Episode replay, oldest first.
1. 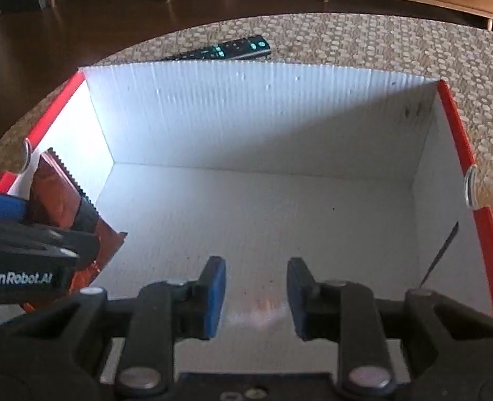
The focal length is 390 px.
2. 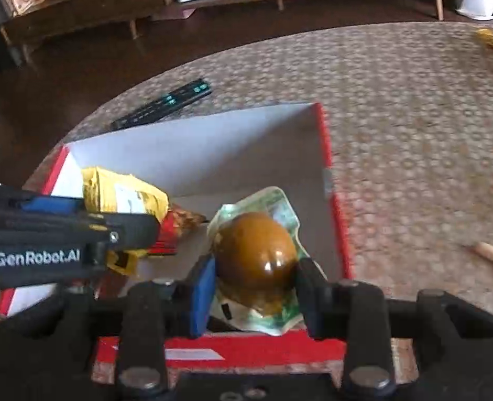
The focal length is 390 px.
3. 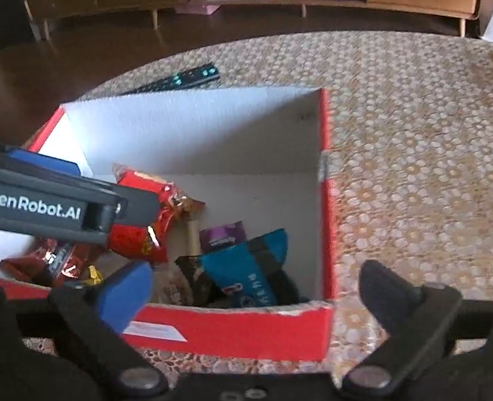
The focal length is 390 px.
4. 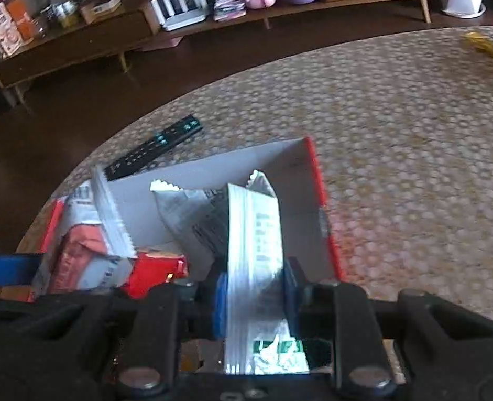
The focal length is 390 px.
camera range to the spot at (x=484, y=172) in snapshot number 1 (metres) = 0.330
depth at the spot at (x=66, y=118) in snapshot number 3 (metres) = 0.399
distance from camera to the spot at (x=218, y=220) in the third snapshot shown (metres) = 0.394
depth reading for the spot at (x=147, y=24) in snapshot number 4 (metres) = 1.769
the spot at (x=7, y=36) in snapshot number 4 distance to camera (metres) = 1.918
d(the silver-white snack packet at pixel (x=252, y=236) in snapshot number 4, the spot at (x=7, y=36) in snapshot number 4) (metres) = 2.517
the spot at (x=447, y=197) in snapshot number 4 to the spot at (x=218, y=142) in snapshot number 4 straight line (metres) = 0.328
